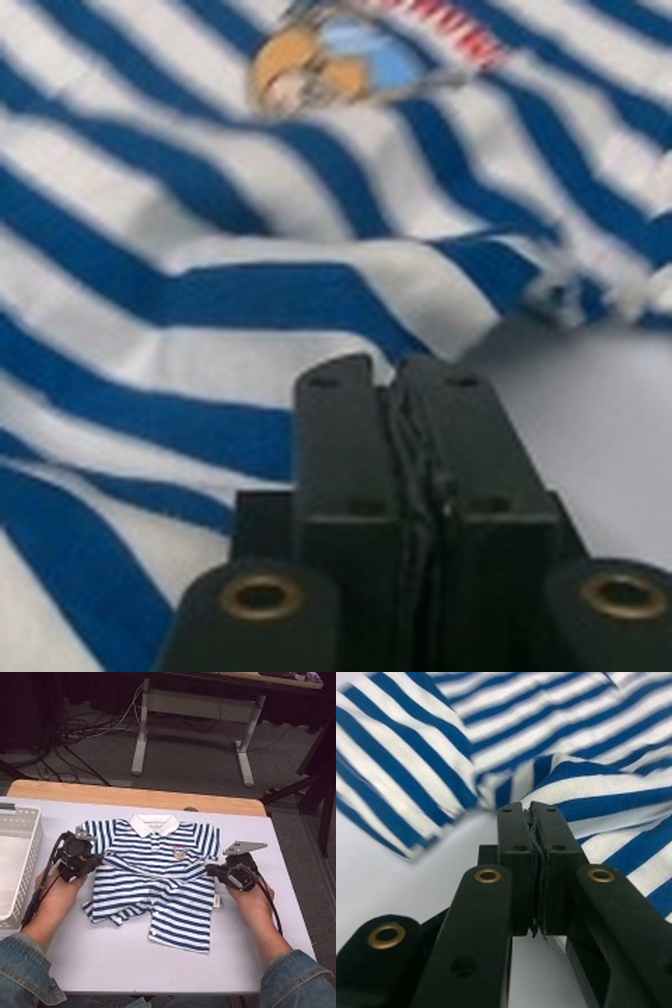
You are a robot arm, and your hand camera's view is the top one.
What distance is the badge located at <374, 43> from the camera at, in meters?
Depth: 0.176 m.

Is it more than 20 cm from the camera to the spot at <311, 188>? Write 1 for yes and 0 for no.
0

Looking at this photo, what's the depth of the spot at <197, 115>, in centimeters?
Maybe 16.8 cm.

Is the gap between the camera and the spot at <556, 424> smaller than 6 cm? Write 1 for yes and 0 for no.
0

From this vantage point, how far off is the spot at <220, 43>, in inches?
6.9 in or so.

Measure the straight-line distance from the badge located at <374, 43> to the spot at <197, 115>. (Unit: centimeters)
It's about 3.4 cm.

